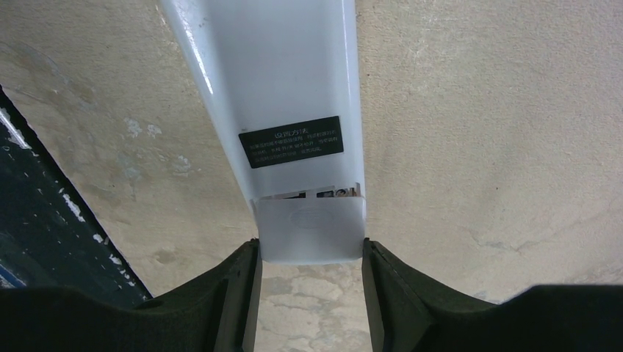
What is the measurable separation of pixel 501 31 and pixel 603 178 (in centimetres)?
12.2

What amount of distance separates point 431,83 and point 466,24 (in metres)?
0.023

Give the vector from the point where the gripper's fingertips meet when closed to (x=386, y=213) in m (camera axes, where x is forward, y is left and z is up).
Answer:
(0.031, -0.040, 0.007)

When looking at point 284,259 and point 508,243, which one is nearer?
point 284,259

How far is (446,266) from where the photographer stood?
8.80 inches

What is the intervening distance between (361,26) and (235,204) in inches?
4.03

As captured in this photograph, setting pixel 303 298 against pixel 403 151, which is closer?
pixel 403 151

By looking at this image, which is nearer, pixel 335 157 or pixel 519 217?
pixel 335 157

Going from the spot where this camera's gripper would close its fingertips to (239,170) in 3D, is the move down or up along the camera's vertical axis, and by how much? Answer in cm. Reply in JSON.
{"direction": "up", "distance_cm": 3.0}

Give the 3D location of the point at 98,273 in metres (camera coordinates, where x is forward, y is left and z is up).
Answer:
(0.190, 0.132, -0.056)

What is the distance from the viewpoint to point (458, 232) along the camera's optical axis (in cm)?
19.7

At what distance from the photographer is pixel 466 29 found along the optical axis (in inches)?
4.48

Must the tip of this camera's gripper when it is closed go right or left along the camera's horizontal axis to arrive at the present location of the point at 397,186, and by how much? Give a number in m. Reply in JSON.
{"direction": "right", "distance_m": 0.043}

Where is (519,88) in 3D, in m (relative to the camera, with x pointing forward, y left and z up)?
(0.132, -0.085, 0.039)

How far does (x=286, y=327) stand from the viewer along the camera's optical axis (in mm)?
268

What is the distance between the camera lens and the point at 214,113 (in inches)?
4.12

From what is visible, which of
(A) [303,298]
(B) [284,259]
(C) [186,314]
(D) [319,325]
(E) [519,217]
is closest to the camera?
(C) [186,314]

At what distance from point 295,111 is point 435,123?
6.9 centimetres

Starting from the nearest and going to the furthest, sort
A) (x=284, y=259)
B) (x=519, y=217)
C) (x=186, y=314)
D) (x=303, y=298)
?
(x=186, y=314)
(x=284, y=259)
(x=519, y=217)
(x=303, y=298)

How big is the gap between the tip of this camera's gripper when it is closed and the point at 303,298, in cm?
10.7

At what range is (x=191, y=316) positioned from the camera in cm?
5.7

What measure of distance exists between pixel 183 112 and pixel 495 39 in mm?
123

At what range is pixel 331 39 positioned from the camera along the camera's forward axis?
0.092 meters

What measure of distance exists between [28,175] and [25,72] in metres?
0.051

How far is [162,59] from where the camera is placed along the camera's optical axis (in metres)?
0.112

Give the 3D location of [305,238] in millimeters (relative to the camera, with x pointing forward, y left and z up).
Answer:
(137, 5, -25)

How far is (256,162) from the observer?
4.59 inches
